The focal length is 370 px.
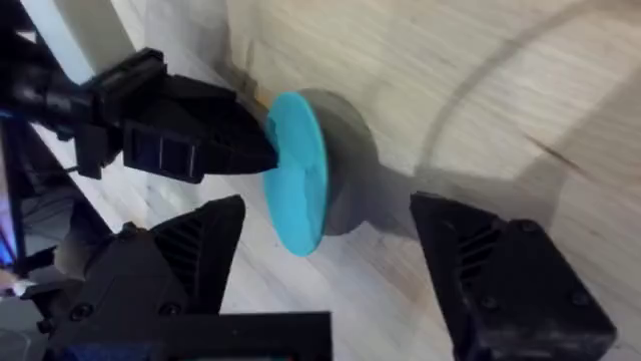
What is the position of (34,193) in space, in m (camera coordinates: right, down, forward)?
(-1.818, 0.111, 2.288)

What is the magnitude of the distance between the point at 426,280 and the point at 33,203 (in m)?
2.777

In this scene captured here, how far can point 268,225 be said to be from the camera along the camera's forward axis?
1.088ft

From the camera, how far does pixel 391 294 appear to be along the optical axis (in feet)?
0.872

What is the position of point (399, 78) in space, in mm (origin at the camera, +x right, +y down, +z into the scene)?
(44, -58, 219)

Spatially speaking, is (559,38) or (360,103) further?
(360,103)

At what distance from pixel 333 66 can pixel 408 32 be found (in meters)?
0.057

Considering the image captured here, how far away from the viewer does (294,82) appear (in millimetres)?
270

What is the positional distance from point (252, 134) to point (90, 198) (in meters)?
0.457

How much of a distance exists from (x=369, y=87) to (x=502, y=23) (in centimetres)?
8.2

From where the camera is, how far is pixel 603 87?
0.161 metres

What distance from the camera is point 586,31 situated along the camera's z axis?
160mm

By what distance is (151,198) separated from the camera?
46.3 cm

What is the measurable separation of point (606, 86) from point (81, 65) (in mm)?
285

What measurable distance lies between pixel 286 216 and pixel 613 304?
0.650 ft

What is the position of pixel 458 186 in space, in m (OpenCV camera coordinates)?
(0.078, 0.006, 0.214)

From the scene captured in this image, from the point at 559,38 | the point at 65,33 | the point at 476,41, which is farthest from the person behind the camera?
the point at 65,33

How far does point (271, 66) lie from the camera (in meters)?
0.279

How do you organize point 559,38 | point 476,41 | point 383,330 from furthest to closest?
1. point 383,330
2. point 476,41
3. point 559,38

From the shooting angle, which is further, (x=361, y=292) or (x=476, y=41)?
(x=361, y=292)

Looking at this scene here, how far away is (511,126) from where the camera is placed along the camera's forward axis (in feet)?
0.618

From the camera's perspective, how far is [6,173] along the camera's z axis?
121.9 cm
